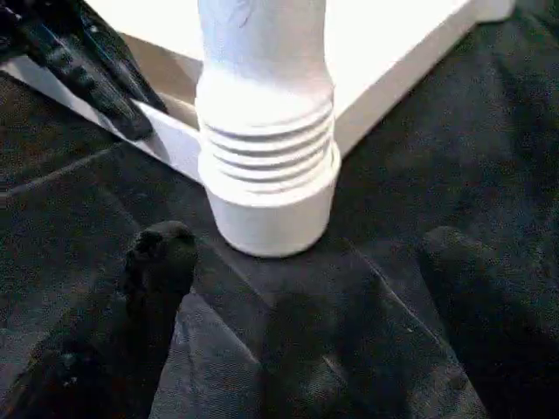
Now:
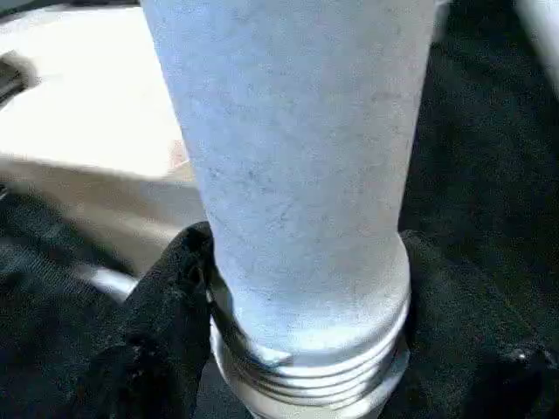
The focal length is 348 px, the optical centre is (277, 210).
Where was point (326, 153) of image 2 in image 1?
out of view
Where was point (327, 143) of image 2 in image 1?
out of view
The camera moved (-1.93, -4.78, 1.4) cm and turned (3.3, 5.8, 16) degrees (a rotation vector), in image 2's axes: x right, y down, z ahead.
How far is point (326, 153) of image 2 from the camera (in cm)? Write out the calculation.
Same point in image 1: out of view, so can't triangulate
Depth ≈ 5.2 cm
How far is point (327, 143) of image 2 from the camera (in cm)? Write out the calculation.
Same point in image 1: out of view, so can't triangulate
Depth ≈ 5.1 cm
